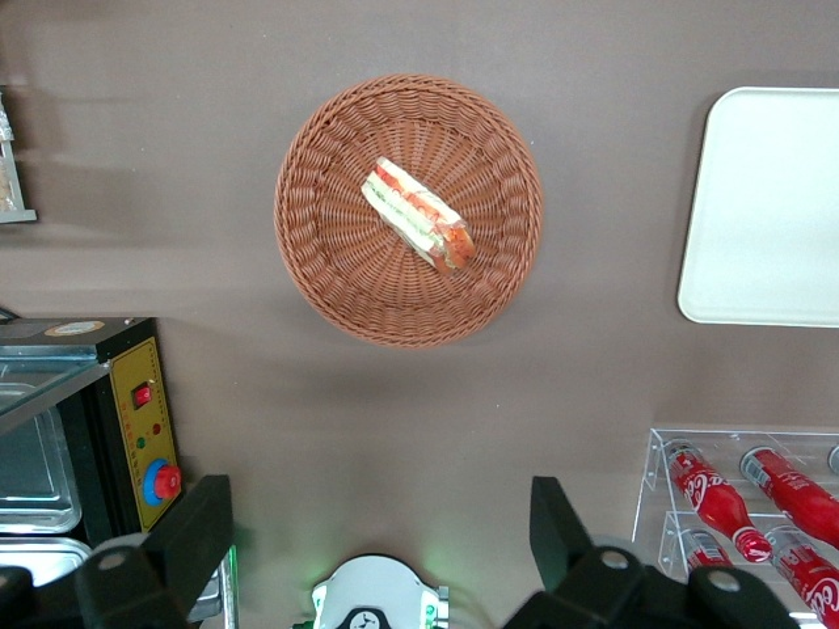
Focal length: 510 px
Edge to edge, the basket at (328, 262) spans 29.3 centimeters.
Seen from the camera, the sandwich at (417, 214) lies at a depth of 50.1 centimeters.
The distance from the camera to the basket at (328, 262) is 60.9 centimeters.
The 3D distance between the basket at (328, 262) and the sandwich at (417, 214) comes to 15.6 centimeters.
